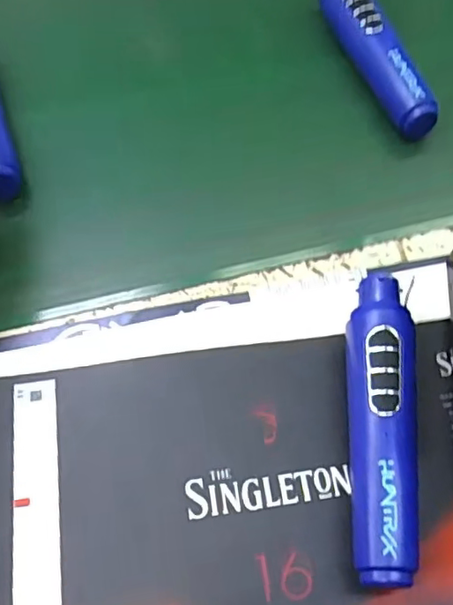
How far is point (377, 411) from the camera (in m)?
0.306
